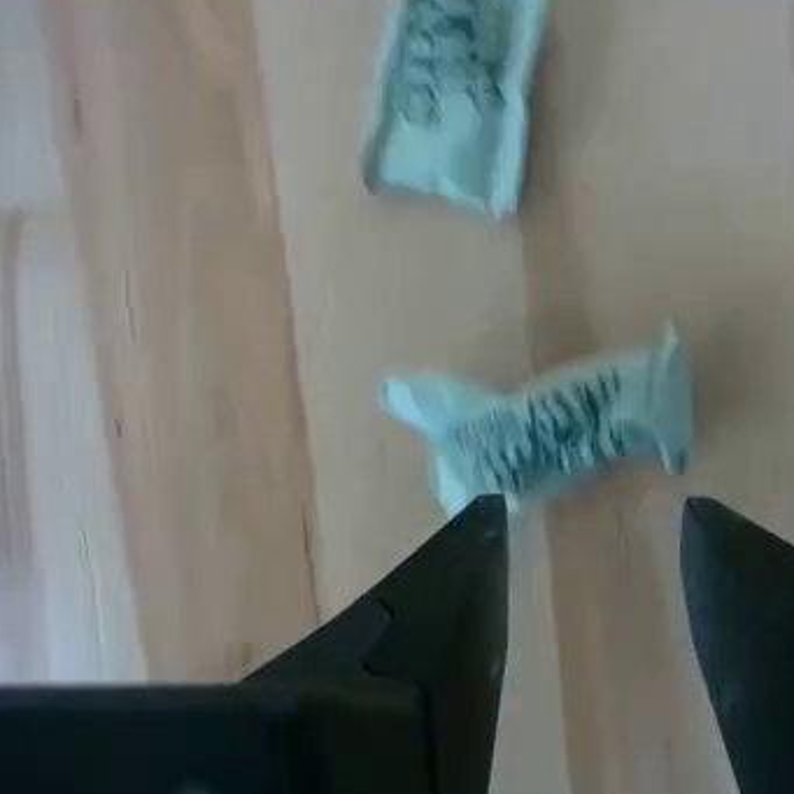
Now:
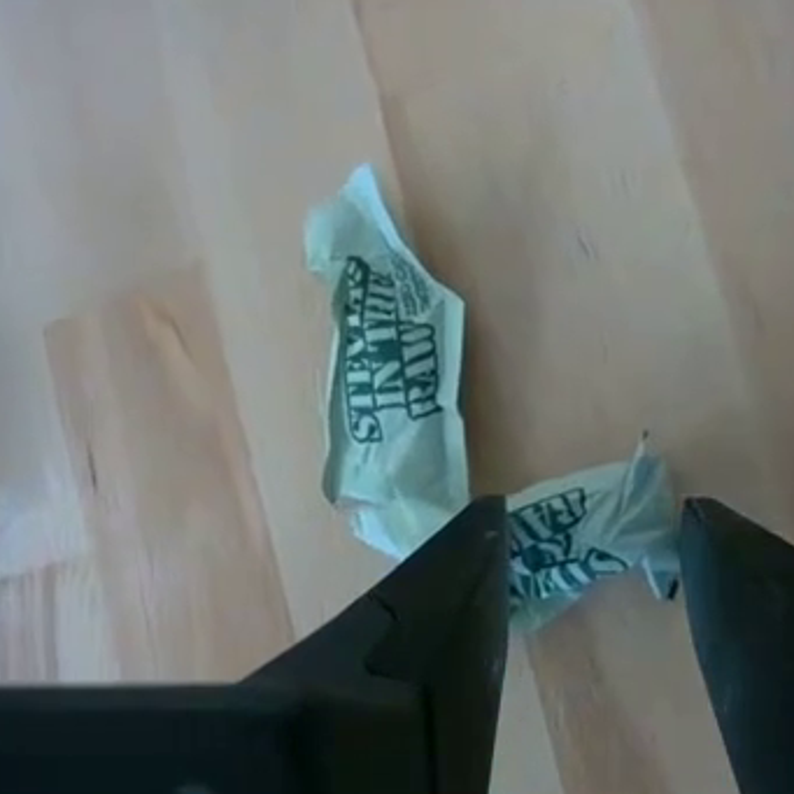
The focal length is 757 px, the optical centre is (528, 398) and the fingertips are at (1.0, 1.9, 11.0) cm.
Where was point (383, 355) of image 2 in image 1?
[450, 29]
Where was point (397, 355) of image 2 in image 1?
[465, 33]
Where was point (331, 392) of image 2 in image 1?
[389, 56]
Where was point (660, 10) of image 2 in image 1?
out of view
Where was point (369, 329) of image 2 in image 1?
out of view
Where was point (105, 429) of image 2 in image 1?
[97, 71]
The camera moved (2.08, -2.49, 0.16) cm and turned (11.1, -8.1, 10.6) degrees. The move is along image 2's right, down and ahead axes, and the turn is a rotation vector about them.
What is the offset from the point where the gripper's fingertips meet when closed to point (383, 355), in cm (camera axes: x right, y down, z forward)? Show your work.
Match in image 1: (450, 29)
Lens distortion: small
With the camera's turn undone = (450, 29) rotated by (-11.1, 8.1, -10.6) degrees = (510, 208)
Parallax in y = 208 - 355 = -147 px
Pixels from centre = 208 - 398 = -190 px
Depth = (focal length * move down - pixels from centre * move ahead) / parallax = (757 * (-2.49) - (-190) * 0.16) / (-147) = (-1884.93 - (-30.4)) / (-147) = -1854.53 / (-147) = 12.6 cm
Right of the camera = (x - centre x) * depth / focal length = (383 - 528) * 12.6 / 757 = -2.4 cm
Down from the camera = (y - centre y) * depth / focal length = (355 - 398) * 12.6 / 757 = -0.7 cm
Offset = (right, down, depth) - fingertips = (-2.4, -0.7, 12.6) - (1.0, 1.9, 11.0) = (-3.4, -2.6, 1.6) cm
Would closing now pinch that exact spot? no
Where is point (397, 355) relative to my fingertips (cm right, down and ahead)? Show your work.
Match in image 1: (465, 33)
Lens distortion: small
With the camera's turn undone = (465, 33) rotated by (-11.1, 8.1, -10.6) degrees = (524, 208)
Parallax in y = 208 - 355 = -147 px
Pixels from centre = 208 - 398 = -190 px
Depth = (focal length * move down - pixels from centre * move ahead) / parallax = (757 * (-2.49) - (-190) * 0.16) / (-147) = (-1884.93 - (-30.4)) / (-147) = -1854.53 / (-147) = 12.6 cm
Right of the camera = (x - centre x) * depth / focal length = (397 - 528) * 12.6 / 757 = -2.2 cm
Down from the camera = (y - centre y) * depth / focal length = (355 - 398) * 12.6 / 757 = -0.7 cm
Offset = (right, down, depth) - fingertips = (-2.2, -0.7, 12.6) - (1.0, 1.9, 11.0) = (-3.2, -2.6, 1.6) cm
Would closing now pinch that exact spot? no
